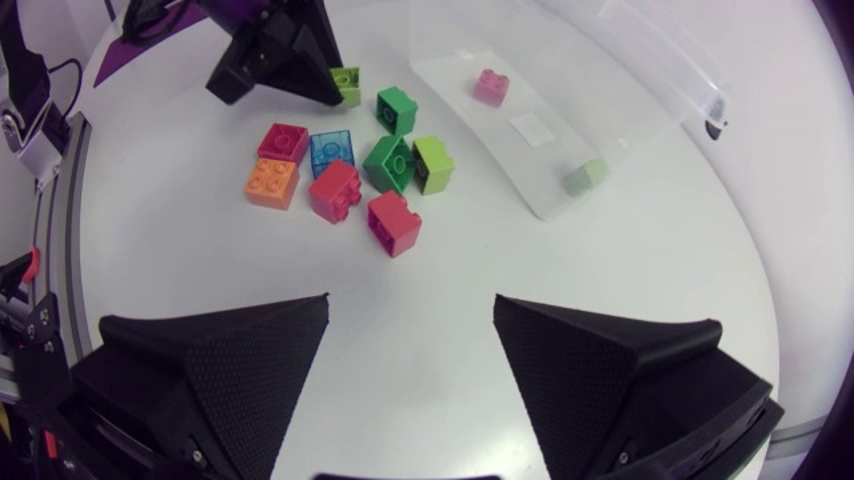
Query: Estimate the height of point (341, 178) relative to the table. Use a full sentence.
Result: Measured up from the table, point (341, 178) is at 1.2 in.
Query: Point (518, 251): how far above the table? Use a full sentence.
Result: Relative to the table, the height of point (518, 251) is 0.0 in.
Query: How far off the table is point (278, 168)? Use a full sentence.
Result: Point (278, 168) is 0.8 in above the table.
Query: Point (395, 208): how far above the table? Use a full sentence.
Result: Point (395, 208) is 1.2 in above the table.
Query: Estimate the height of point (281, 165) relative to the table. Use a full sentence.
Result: Point (281, 165) is 0.8 in above the table.
